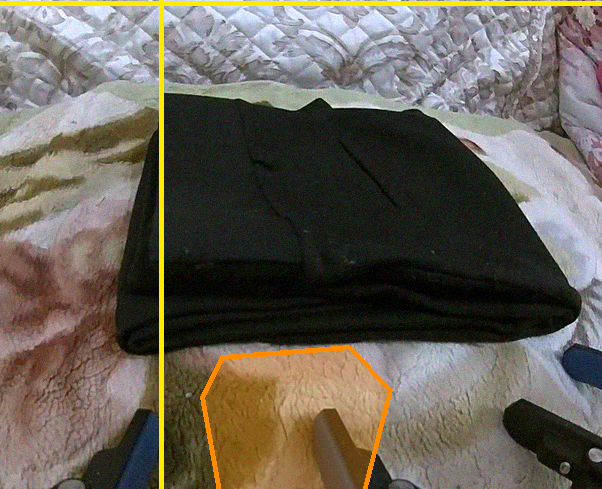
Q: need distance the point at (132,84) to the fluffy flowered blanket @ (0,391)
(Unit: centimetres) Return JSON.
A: {"value_cm": 30.9}
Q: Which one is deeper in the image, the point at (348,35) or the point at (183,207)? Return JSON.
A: {"value": "point at (348,35)"}
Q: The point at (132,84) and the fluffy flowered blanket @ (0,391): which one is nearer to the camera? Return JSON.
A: {"value": "fluffy flowered blanket @ (0,391)"}
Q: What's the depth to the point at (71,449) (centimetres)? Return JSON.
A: {"value_cm": 9.2}
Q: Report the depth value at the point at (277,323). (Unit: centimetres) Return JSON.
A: {"value_cm": 12.8}
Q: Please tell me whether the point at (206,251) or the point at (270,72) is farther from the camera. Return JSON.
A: {"value": "point at (270,72)"}
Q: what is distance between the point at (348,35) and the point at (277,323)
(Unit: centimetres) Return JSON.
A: {"value_cm": 38.1}
